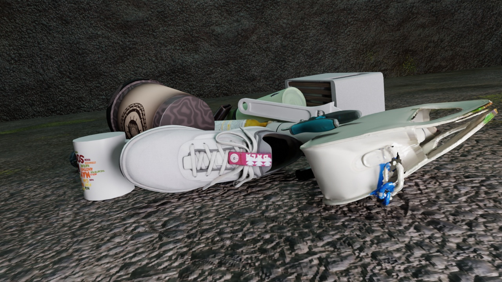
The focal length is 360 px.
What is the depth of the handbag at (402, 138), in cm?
42.3
